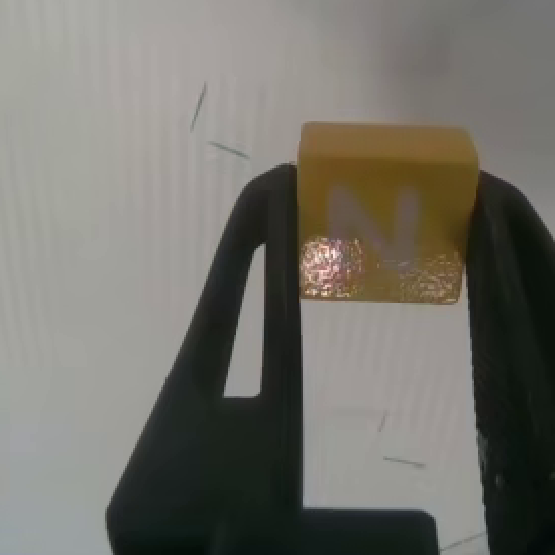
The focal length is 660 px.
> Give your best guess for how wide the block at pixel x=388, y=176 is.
0.029 m.
